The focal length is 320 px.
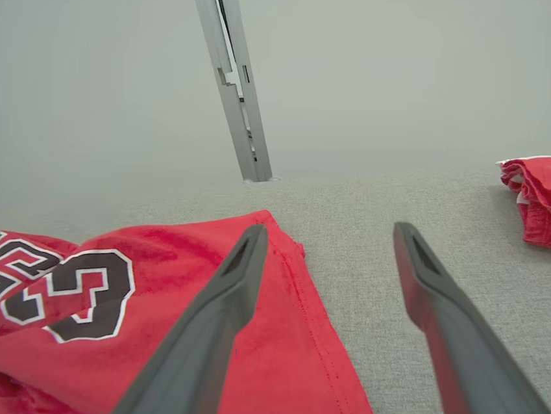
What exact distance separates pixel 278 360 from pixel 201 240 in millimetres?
117

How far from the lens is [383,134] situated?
70.9cm

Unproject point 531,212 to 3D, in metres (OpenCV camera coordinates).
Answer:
(0.224, 0.005, 0.252)

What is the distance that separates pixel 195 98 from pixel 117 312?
61.4cm

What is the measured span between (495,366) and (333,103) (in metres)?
0.697

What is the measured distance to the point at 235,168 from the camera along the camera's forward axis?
816mm

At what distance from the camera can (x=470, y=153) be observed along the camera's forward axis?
2.282 ft

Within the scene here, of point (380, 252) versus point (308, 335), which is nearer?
point (308, 335)

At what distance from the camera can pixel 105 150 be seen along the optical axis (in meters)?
0.848

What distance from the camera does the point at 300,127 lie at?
2.419ft

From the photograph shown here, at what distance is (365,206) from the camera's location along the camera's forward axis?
0.368m

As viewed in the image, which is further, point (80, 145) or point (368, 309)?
point (80, 145)

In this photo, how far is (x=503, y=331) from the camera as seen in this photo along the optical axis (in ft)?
0.656

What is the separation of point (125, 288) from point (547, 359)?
11.54 inches

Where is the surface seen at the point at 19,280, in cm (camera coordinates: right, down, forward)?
(-17.7, 5.1, 24.1)

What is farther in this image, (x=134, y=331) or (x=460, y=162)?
(x=460, y=162)

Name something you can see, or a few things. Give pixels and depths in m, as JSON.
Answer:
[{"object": "garment", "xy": [137, 343], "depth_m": 0.203}]

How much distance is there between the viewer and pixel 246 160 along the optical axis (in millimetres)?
804
